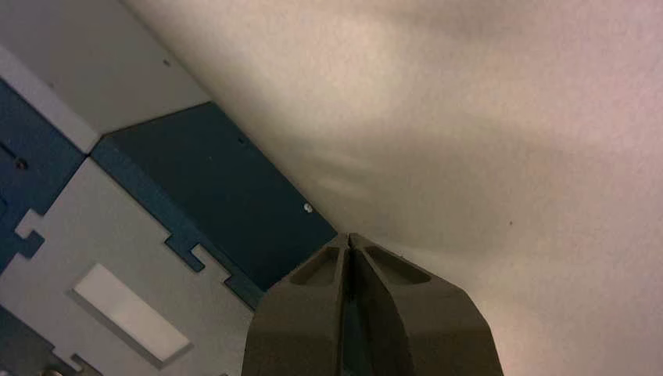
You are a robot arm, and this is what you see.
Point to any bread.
not found

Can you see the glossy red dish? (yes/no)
no

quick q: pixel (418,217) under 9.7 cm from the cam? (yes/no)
no

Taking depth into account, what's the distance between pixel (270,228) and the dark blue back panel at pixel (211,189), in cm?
2.2 cm

